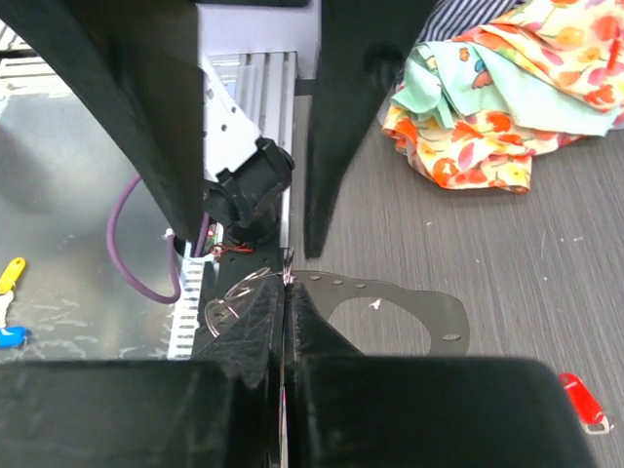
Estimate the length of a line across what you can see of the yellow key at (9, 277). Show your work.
Actual span ≈ 5.0 cm
Edges: (0, 294), (21, 258)
Span in the image = √((21 − 0)² + (294 − 258)²) = 42 px
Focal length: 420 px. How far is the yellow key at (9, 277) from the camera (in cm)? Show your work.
Depth = focal length × actual span ÷ span in the image = 420 × 5.0 ÷ 42 = 50.0 cm
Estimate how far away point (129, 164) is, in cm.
59.1
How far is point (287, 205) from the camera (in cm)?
52.7
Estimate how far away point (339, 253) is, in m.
0.499
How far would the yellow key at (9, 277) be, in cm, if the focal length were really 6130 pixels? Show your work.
Depth = focal length × actual span ÷ span in the image = 6130 × 5.0 ÷ 42 = 729.8 cm
